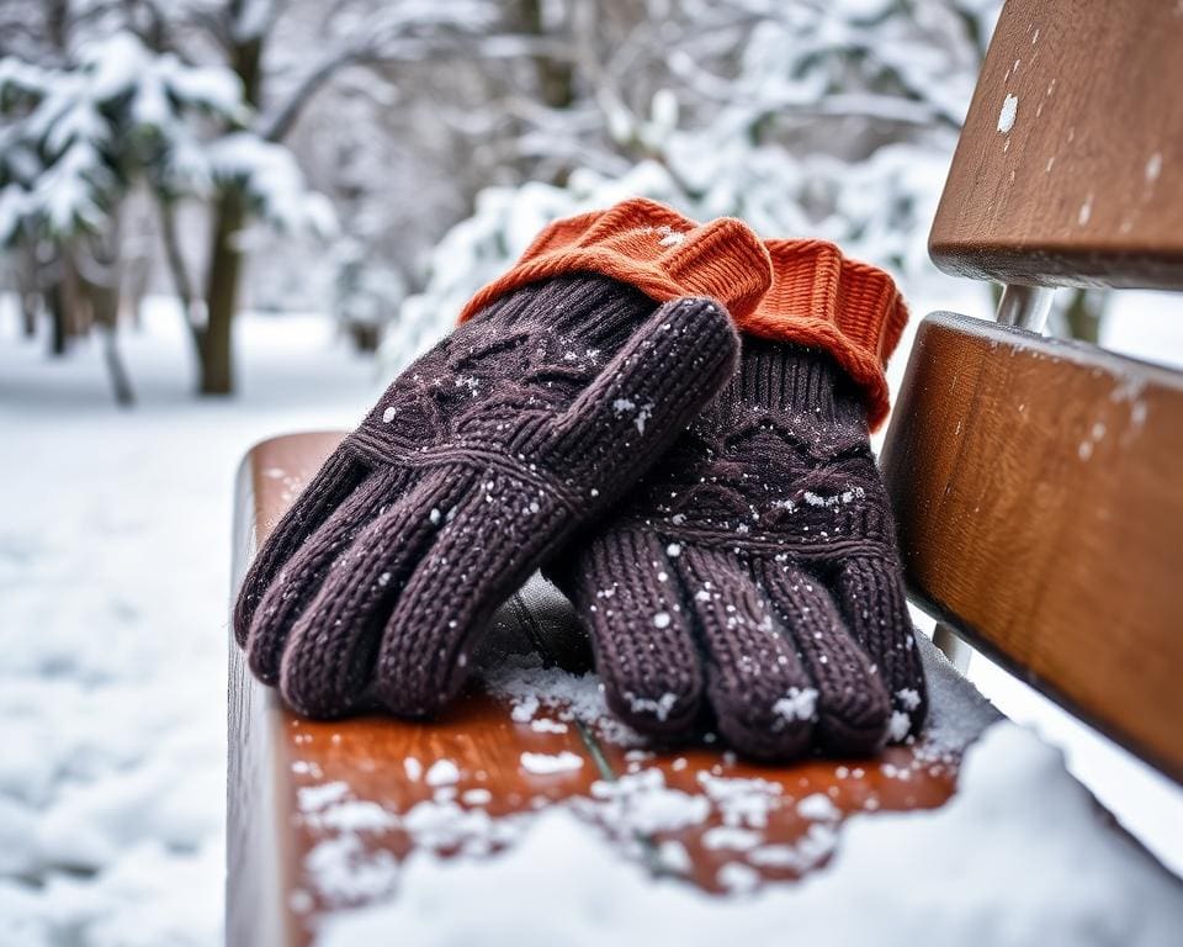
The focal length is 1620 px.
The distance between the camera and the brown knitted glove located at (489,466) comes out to 592 millimeters.
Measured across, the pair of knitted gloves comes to 233 millimeters.
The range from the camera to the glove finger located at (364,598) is 562 millimeters.
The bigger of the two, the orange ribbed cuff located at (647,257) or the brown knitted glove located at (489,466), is the brown knitted glove.
